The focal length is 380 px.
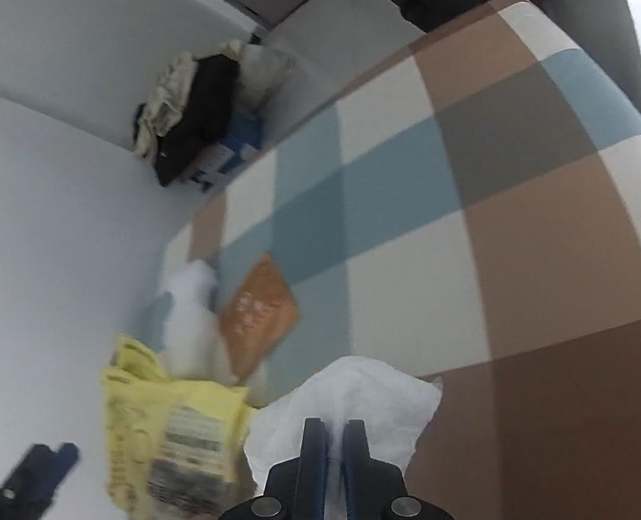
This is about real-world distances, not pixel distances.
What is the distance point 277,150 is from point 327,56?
1331mm

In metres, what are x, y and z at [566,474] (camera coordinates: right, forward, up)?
(0.072, 0.080, -0.059)

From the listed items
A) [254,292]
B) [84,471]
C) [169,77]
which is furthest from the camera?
[169,77]

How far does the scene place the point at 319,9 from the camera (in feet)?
5.771

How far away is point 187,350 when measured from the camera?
0.755 ft

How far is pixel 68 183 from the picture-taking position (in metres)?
1.068

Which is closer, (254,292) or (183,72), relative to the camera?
(254,292)

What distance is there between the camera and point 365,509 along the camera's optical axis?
68mm

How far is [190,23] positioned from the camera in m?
1.824

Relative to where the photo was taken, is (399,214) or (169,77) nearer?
(399,214)

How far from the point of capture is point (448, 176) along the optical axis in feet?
0.515

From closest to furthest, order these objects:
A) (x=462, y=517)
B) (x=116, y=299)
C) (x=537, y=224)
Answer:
(x=462, y=517), (x=537, y=224), (x=116, y=299)

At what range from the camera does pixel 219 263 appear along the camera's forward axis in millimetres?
281

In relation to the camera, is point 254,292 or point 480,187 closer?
point 480,187

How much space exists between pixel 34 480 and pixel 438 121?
287 millimetres

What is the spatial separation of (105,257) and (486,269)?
123.2 centimetres

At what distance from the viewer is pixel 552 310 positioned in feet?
0.344

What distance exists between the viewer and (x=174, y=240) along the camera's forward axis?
14.97 inches

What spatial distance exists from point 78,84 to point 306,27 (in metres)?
1.140

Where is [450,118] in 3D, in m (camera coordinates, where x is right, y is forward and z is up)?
(0.061, 0.169, 0.071)

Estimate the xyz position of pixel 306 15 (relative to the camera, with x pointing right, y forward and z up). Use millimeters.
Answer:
(-86, 1842, 1407)

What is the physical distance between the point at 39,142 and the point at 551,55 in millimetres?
1425

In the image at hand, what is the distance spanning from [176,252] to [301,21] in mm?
2037
